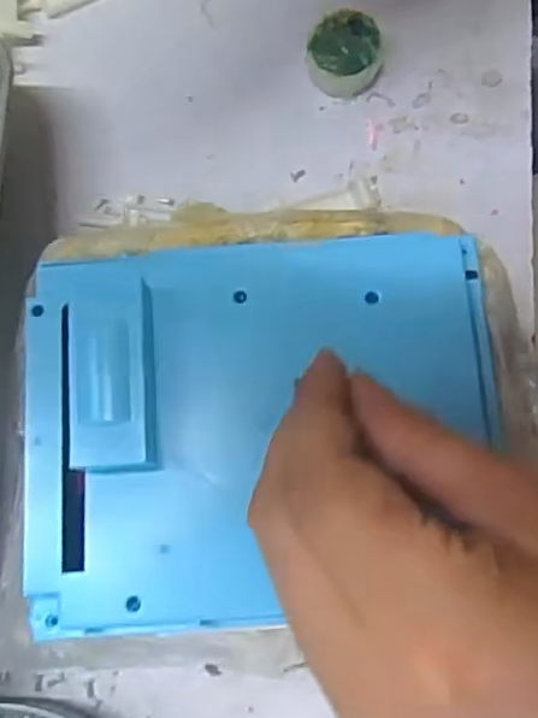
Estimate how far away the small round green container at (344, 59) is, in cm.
31.9
